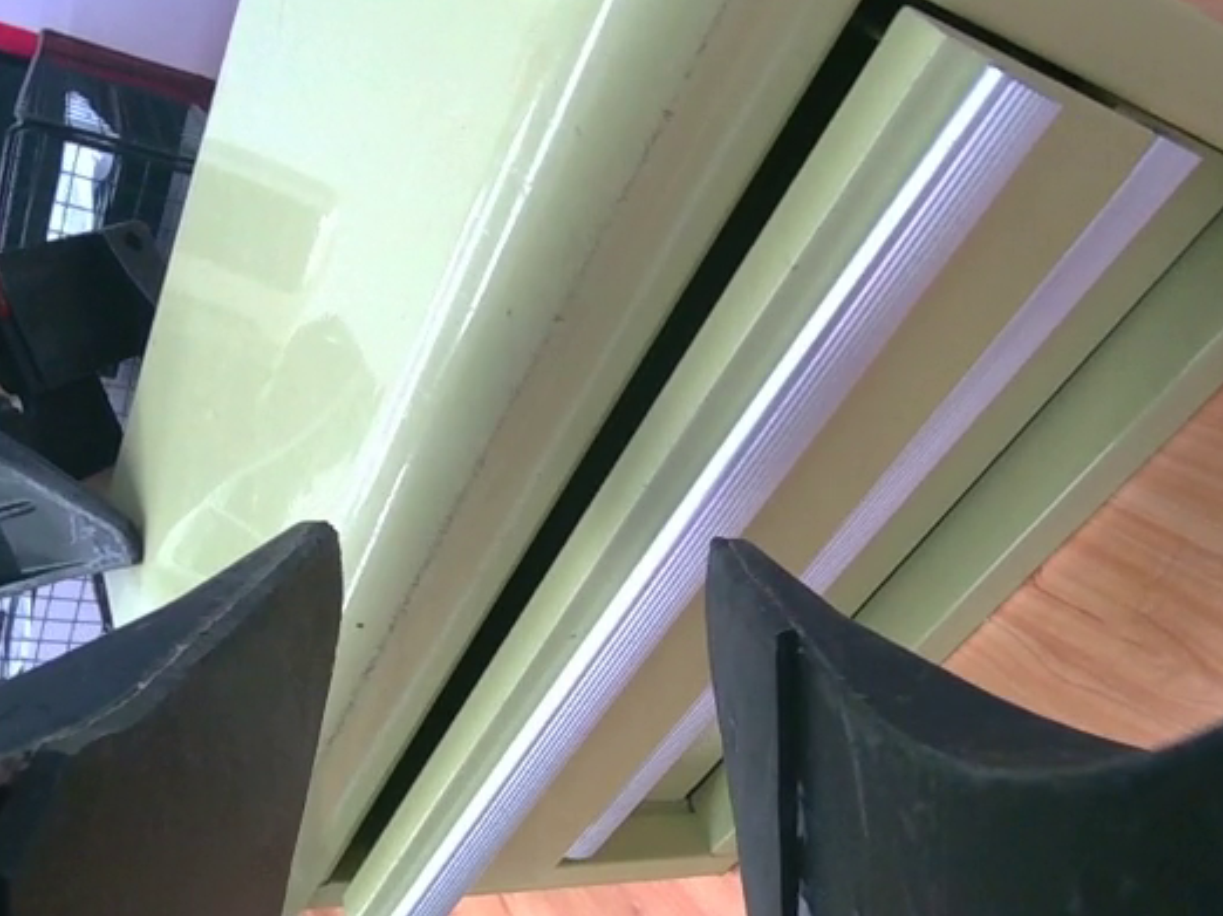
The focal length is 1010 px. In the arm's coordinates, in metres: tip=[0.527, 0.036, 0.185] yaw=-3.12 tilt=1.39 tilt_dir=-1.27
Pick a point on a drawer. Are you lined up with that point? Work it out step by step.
Drawer: at (982, 317)
Where the gripper would land if lowered vertically: (1134, 637)
Error right in the picture ≈ 0.033 m, after correcting for the viewing angle (in raw pixels, the point is left of the landing spot)
Error up in the picture ≈ 0.044 m
Picture right, in the arm's axes = (cos(yaw), sin(yaw)) = (cos(-3.12), sin(-3.12)) = (-1.000, -0.022)
Picture up, in the arm's axes = (-sin(yaw), cos(yaw)) = (0.022, -1.000)
Move = error right * picture right + error up * picture up = 0.033 * (-1.000, -0.022) + 0.044 * (0.022, -1.000) = (-0.032, -0.045) m
Target = tip + move = (0.527, 0.036) + (-0.032, -0.045) = (0.495, -0.009) m
Distance to move = sqrt((-0.032)^2 + (-0.045)^2) = 0.055 m
Lined up (within 0.02 m)? 0.055 >= 0.02, so no
